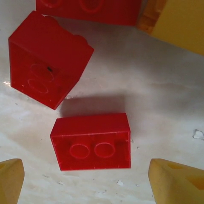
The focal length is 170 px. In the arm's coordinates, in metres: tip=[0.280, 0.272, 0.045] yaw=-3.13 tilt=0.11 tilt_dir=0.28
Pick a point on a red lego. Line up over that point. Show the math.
Red lego: at (91, 142)
Spot straight below the gripper: (88, 149)
Gap right in the picture: about 0.002 m
Gap up in the picture: about 0.004 m
Picture right, in the arm's axes = (cos(yaw), sin(yaw)) = (cos(-3.13), sin(-3.13)) = (-1.000, -0.012)
Picture up, in the arm's axes = (-sin(yaw), cos(yaw)) = (0.012, -1.000)
Move = gap right * picture right + gap up * picture up = 0.002 * (-1.000, -0.012) + 0.004 * (0.012, -1.000) = (-0.002, -0.004) m
Goal = tip + move = (0.280, 0.272) + (-0.002, -0.004) = (0.278, 0.268) m
Length of the move = sqrt((-0.002)^2 + (-0.004)^2) = 0.004 m
Lined up to begin with (within 0.02 m)? 0.004 < 0.02, so yes
